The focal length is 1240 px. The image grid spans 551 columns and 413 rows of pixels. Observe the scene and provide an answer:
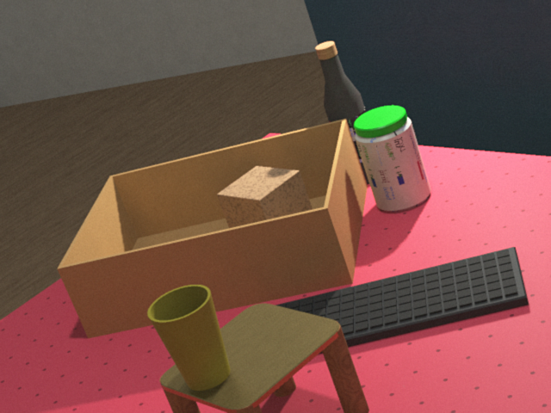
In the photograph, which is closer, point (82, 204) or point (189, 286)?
point (189, 286)

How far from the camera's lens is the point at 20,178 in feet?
17.90

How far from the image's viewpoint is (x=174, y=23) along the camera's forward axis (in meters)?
5.93

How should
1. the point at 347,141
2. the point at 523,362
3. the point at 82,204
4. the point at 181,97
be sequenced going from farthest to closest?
1. the point at 181,97
2. the point at 82,204
3. the point at 347,141
4. the point at 523,362

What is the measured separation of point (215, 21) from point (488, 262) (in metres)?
4.38

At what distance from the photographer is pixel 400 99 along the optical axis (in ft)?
7.55

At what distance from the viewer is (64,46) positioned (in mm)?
6215

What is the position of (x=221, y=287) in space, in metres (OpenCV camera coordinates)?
(-0.075, 0.113, 1.732)

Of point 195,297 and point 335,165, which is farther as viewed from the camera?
point 335,165

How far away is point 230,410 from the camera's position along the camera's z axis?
1.30m

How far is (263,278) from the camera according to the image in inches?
67.56

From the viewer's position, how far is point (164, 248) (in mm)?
1715

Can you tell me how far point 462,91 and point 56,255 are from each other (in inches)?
105.15

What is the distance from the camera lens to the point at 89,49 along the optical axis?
6172 millimetres

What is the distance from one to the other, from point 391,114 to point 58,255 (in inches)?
115.63

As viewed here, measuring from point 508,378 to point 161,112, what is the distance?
437.2 centimetres

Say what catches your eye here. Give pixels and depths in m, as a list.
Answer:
- jar [392,158]: 1.805 m
- box [263,196]: 1.820 m

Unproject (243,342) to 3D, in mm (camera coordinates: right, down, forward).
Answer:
(-37, 154, 1414)
